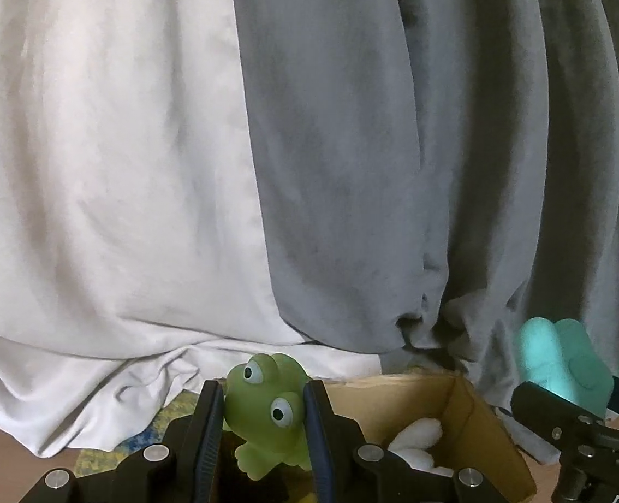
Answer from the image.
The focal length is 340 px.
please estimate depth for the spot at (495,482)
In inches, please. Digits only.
7.7
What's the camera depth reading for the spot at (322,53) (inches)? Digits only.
11.5
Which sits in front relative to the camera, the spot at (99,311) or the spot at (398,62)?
spot at (398,62)
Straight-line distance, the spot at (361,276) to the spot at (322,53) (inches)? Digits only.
9.6
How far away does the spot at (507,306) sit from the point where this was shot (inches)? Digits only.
17.4
